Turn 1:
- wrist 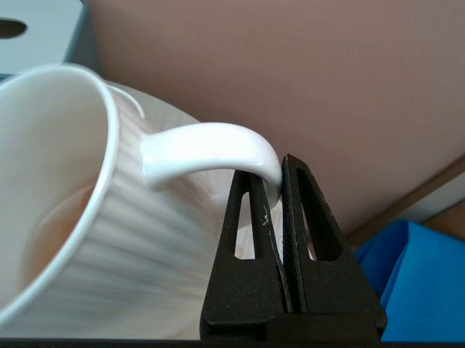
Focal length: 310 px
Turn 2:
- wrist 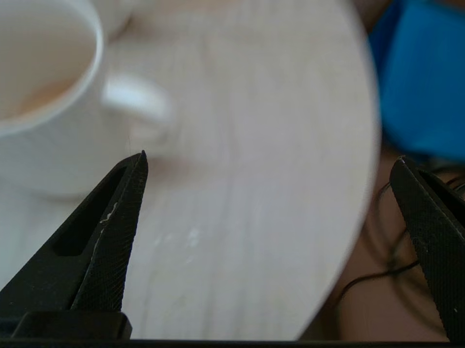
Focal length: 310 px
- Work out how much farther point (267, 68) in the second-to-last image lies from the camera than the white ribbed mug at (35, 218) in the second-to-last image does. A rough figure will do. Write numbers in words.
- eight inches
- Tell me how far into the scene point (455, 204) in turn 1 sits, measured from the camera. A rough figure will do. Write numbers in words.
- nineteen inches
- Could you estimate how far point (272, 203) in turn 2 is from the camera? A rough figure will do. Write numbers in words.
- nine inches
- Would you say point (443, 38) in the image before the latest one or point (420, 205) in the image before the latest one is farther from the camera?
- point (420, 205) in the image before the latest one
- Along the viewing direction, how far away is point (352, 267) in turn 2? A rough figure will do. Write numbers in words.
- nineteen inches
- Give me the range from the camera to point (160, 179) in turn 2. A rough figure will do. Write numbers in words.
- nine inches
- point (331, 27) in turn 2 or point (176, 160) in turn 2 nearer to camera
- point (176, 160) in turn 2
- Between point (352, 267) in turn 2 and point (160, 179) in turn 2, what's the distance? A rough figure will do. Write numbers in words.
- fifteen inches
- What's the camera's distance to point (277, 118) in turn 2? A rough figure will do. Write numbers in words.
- ten inches
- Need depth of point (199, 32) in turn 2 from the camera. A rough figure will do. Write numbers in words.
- eleven inches
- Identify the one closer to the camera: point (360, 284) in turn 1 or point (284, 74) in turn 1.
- point (360, 284) in turn 1
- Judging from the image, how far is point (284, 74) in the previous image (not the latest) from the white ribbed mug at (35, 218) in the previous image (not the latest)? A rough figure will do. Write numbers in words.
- eleven inches
